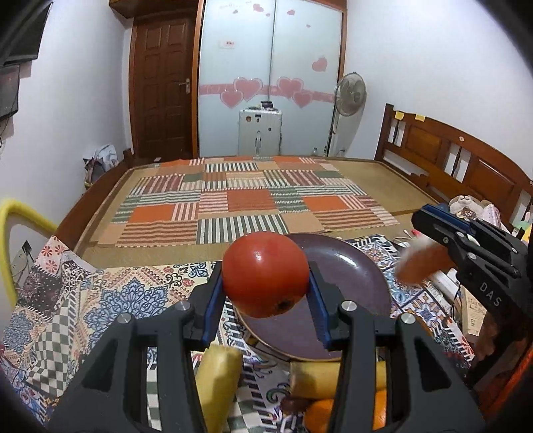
Query: Relative to the photo, should the purple plate located at column 289, row 332 be pushed down or up so it arrives at the patterned cloth located at column 212, row 200?
Result: up
Query: Based on the photo, is the red tomato located at column 265, row 269 too wide to grip with fingers that open to 2 cm?
Result: yes
Query: Does sliding the patterned cloth located at column 212, row 200 across to the purple plate located at column 289, row 332 bring it closer to the camera or take it farther from the camera?
Result: closer
Query: Could you work out how the red tomato located at column 265, row 269 must move to reach the purple plate located at column 289, row 332, in terms of the camera's left/right, up/down and forward/back?
Result: right by 2.4 cm, down by 9.8 cm and forward by 9.6 cm
